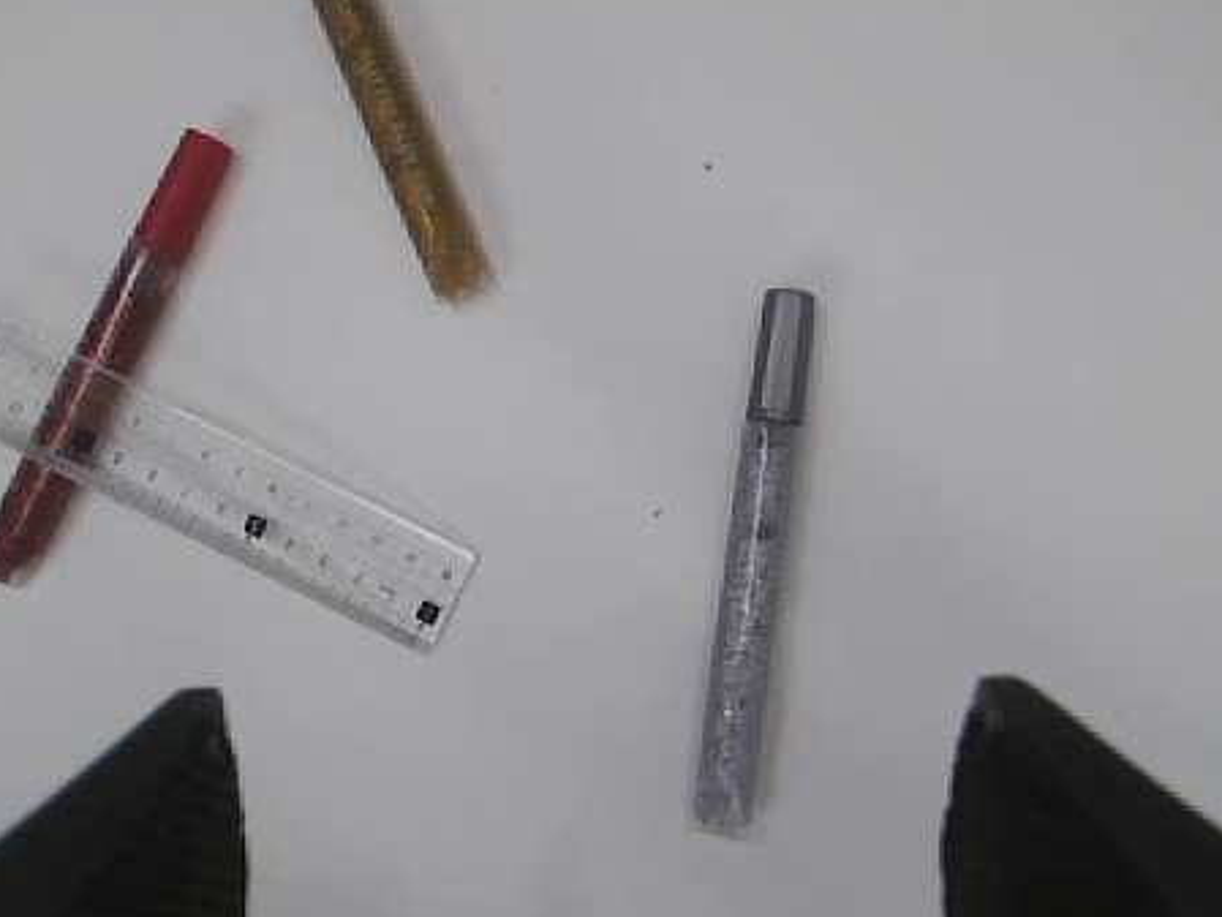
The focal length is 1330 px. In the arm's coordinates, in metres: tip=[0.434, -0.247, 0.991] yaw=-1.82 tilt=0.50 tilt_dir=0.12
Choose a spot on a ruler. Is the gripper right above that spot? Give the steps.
Ruler: pixel (172, 466)
Going straight down, the gripper lands at: (733, 576)
Gap right in the image ≈ -0.145 m
Gap up in the image ≈ 0.027 m
Image right, in the arm's axes = (cos(yaw), sin(yaw)) = (cos(-1.82), sin(-1.82)) = (-0.247, -0.969)
Image up, in the arm's axes = (-sin(yaw), cos(yaw)) = (0.969, -0.247)
Move = gap right × image right + gap up × image up = -0.145 × (-0.247, -0.969) + 0.027 × (0.969, -0.247) = (0.062, 0.134) m
Target = tip + move = (0.434, -0.247) + (0.062, 0.134) = (0.496, -0.113) m
Distance to move = √(0.062² + 0.134²) = 0.148 m
Lined up (within 0.02 m)? 0.148 ≥ 0.02, so no
